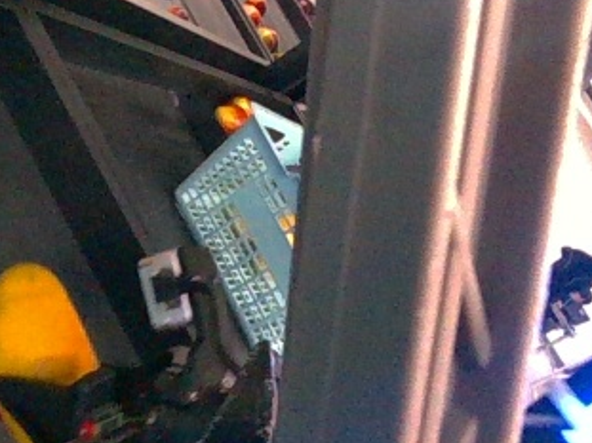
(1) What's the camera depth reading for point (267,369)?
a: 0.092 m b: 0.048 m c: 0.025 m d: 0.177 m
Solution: a: 0.092 m
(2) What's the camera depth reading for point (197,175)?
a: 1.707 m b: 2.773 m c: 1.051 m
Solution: c: 1.051 m
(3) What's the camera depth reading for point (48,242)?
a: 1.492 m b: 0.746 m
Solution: b: 0.746 m
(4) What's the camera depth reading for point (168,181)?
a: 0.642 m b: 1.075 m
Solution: b: 1.075 m
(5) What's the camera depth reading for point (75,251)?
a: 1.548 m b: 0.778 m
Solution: b: 0.778 m
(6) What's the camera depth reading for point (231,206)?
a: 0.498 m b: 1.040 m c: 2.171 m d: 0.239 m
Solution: b: 1.040 m
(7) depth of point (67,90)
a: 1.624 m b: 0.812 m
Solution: b: 0.812 m
